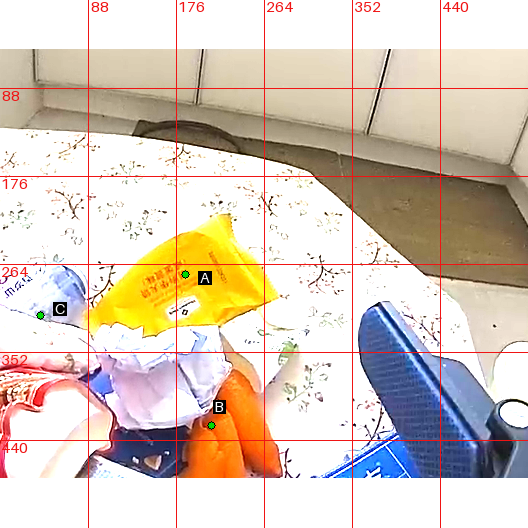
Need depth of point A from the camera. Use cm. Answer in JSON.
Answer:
{"value_cm": 36.0}
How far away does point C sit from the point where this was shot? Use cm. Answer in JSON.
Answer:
{"value_cm": 33.0}
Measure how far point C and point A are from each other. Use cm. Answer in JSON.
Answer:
{"value_cm": 10.7}
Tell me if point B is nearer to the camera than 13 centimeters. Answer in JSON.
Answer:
{"value": false}
